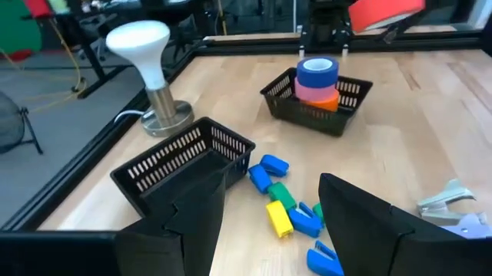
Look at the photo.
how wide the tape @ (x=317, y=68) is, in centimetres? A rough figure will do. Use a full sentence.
The span of the tape @ (x=317, y=68) from edge to edge is 6 centimetres.
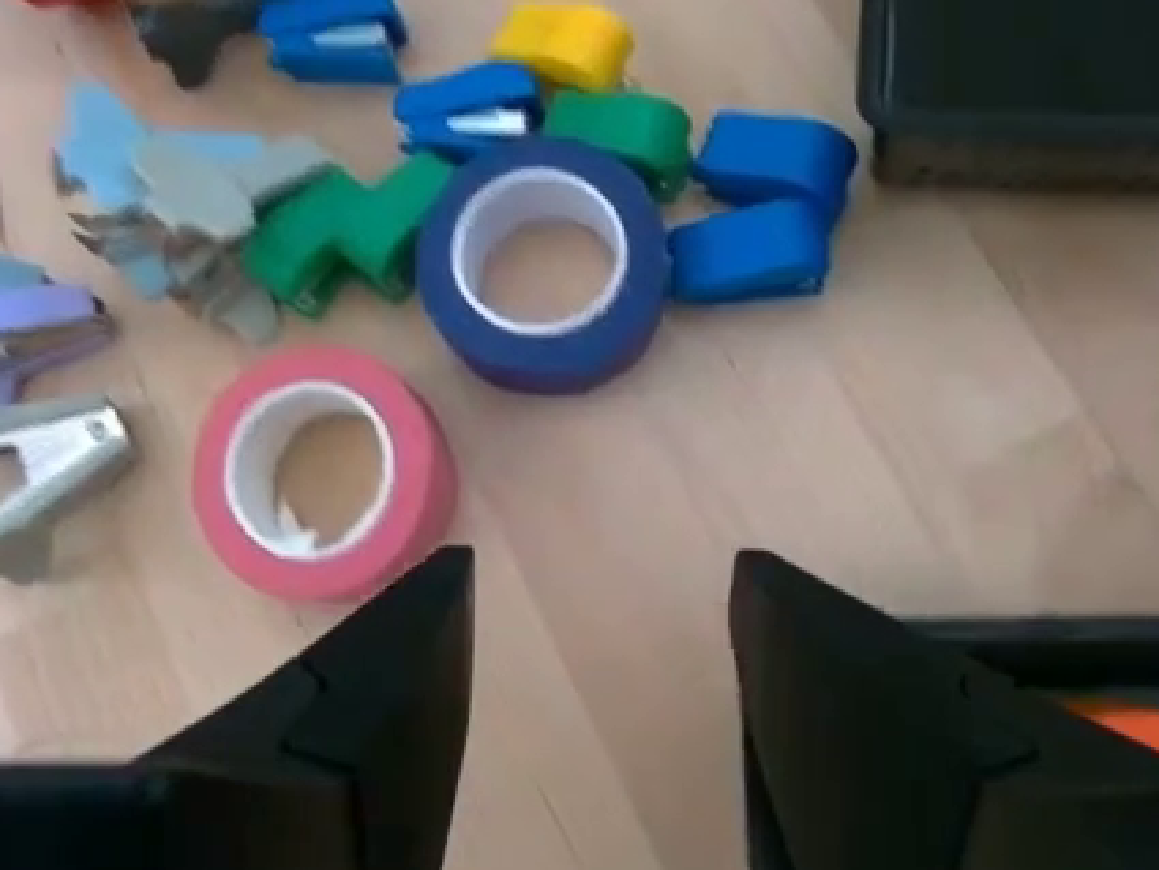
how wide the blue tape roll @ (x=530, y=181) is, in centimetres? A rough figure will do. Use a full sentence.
The span of the blue tape roll @ (x=530, y=181) from edge to edge is 6 centimetres.
